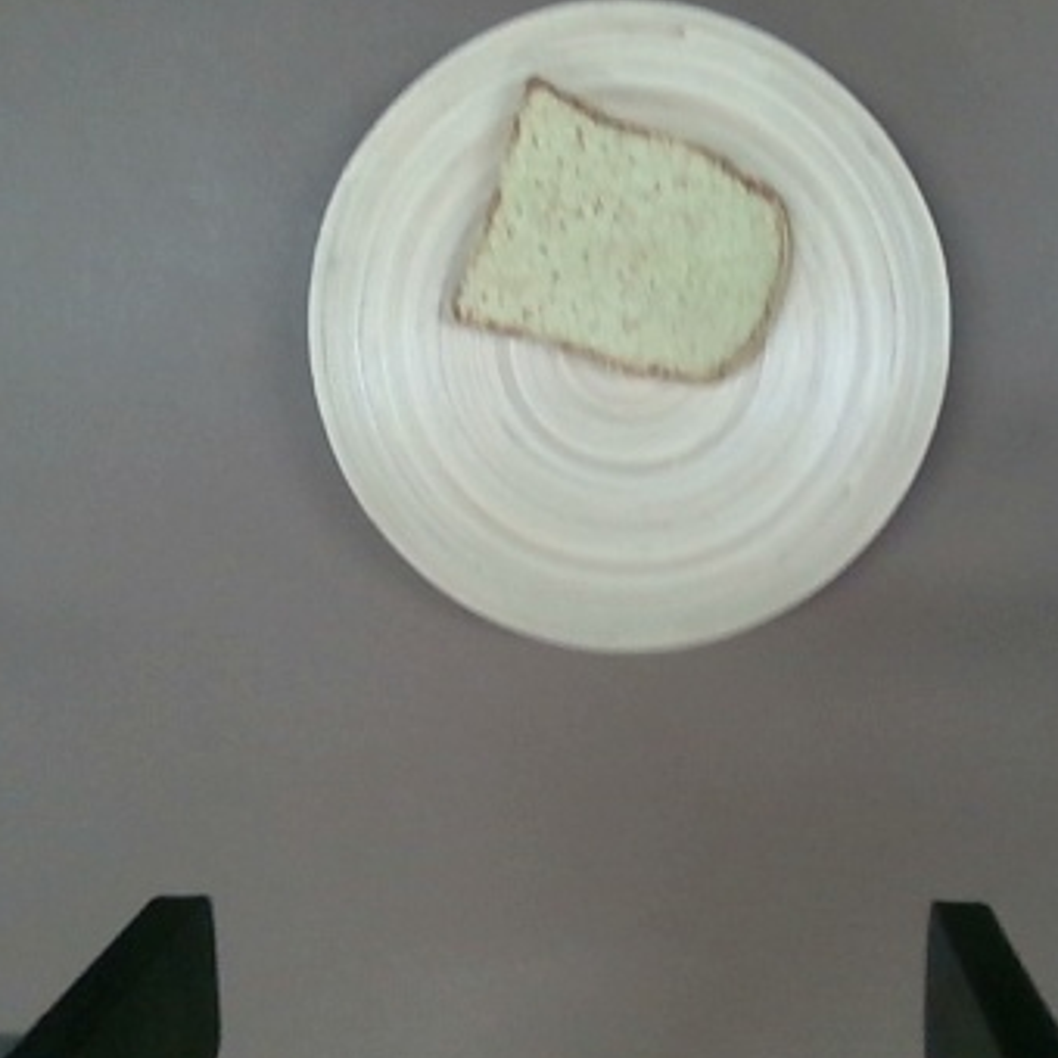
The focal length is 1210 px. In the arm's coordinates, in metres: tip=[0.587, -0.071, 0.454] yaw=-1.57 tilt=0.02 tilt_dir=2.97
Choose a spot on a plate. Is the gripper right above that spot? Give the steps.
Plate: pixel (599, 505)
Spot straight below the gripper: (631, 545)
Error right in the picture ≈ -0.016 m
Error up in the picture ≈ 0.019 m
Picture right, in the arm's axes = (cos(yaw), sin(yaw)) = (cos(-1.57), sin(-1.57)) = (0.001, -1.000)
Picture up, in the arm's axes = (-sin(yaw), cos(yaw)) = (1.000, 0.001)
Move = error right × picture right + error up × picture up = -0.016 × (0.001, -1.000) + 0.019 × (1.000, 0.001) = (0.019, 0.016) m
Target = tip + move = (0.587, -0.071) + (0.019, 0.016) = (0.606, -0.055) m
Distance to move = √(0.019² + 0.016²) = 0.025 m
Lined up (within 0.02 m)? 0.025 ≥ 0.02, so no
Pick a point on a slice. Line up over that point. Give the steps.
Slice: pixel (633, 253)
Spot straight below the gripper: (631, 545)
Error right in the picture ≈ 0.004 m
Error up in the picture ≈ 0.140 m
Picture right, in the arm's axes = (cos(yaw), sin(yaw)) = (cos(-1.57), sin(-1.57)) = (0.001, -1.000)
Picture up, in the arm's axes = (-sin(yaw), cos(yaw)) = (1.000, 0.001)
Move = error right × picture right + error up × picture up = 0.004 × (0.001, -1.000) + 0.140 × (1.000, 0.001) = (0.140, -0.004) m
Target = tip + move = (0.587, -0.071) + (0.140, -0.004) = (0.727, -0.075) m
Distance to move = √(0.140² + (-0.004)²) = 0.140 m
Lined up before moving (within 0.02 m)? 0.140 ≥ 0.02, so no
